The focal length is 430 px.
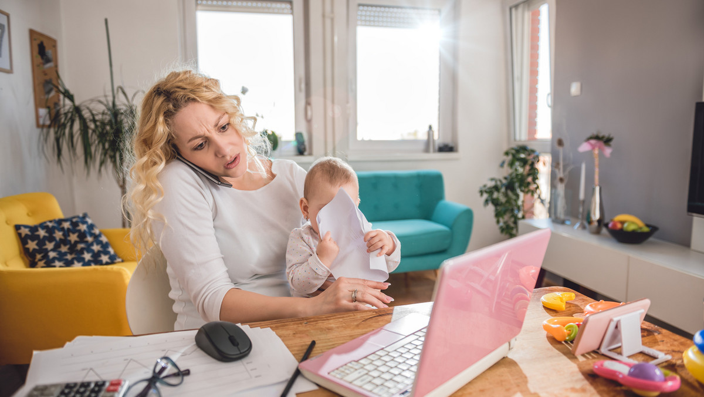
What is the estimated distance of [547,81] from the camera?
361 centimetres

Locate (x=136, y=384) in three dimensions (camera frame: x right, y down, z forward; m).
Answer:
(-0.29, 0.25, 0.58)

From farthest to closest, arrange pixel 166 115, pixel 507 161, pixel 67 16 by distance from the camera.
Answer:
pixel 507 161 → pixel 67 16 → pixel 166 115

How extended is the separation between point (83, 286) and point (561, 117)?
319cm

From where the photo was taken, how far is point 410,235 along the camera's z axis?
2986mm

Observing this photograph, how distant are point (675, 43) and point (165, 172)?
8.55 feet

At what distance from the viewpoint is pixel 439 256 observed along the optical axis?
309cm

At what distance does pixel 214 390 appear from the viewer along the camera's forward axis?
578mm

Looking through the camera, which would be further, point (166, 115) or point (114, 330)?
point (114, 330)

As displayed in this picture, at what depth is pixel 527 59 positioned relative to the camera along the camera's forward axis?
3.85m

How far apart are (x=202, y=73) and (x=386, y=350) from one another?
0.85m

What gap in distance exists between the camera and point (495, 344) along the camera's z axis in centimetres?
62

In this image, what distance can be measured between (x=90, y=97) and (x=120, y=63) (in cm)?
36

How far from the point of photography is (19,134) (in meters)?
2.65

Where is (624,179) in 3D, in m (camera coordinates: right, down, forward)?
(1.68, -0.12, 2.62)

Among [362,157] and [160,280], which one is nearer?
[160,280]

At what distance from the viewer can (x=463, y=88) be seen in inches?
157

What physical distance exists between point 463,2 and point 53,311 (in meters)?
3.86

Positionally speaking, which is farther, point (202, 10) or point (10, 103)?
point (202, 10)

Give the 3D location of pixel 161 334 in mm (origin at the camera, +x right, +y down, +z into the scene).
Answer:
(-341, 242, 758)

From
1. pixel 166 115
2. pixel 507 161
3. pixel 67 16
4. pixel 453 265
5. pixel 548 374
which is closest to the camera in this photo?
pixel 453 265

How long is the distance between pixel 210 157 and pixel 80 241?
6.05 ft

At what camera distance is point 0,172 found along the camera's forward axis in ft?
8.02
